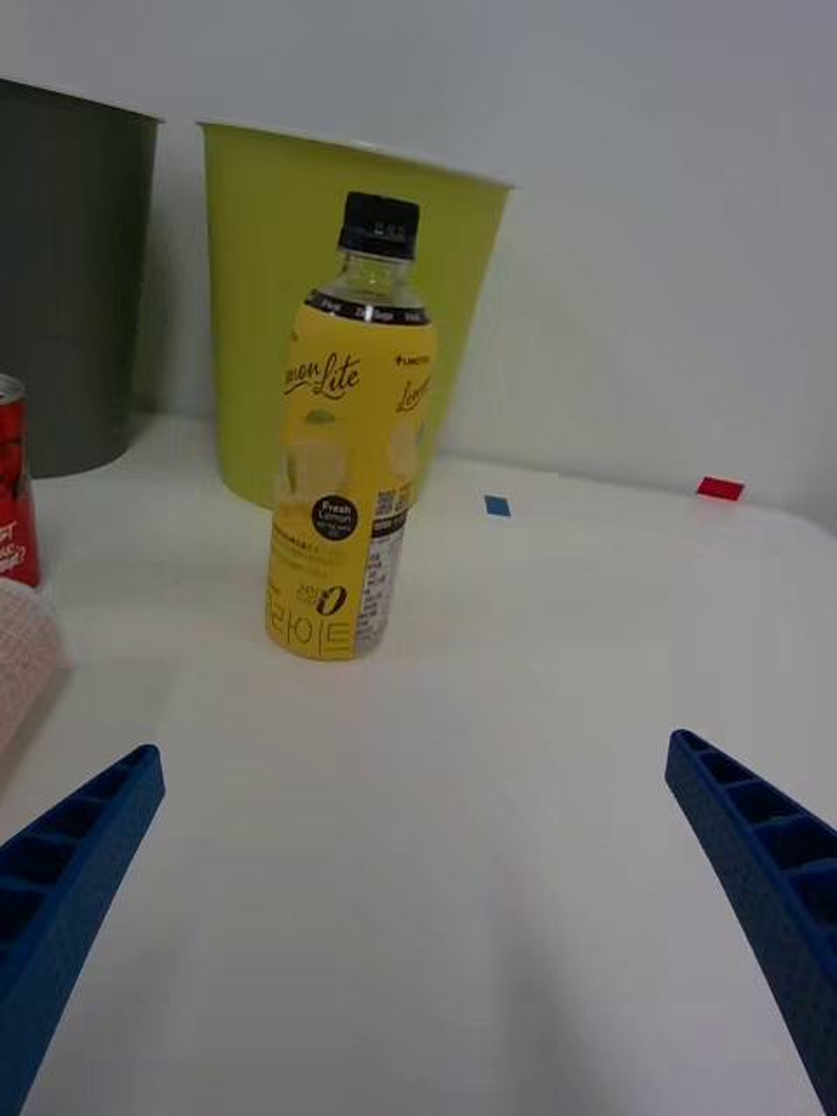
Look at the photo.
Question: How wide do my fingers need to spread to hold the yellow bottle @ (349,473)? (Unit: m) A rough figure will do. Return JSON.
Answer: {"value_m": 0.06}

Question: From the image, estimate how long the yellow bottle @ (349,473) really is. (Unit: m) A rough figure will do. Return JSON.
Answer: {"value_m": 0.21}

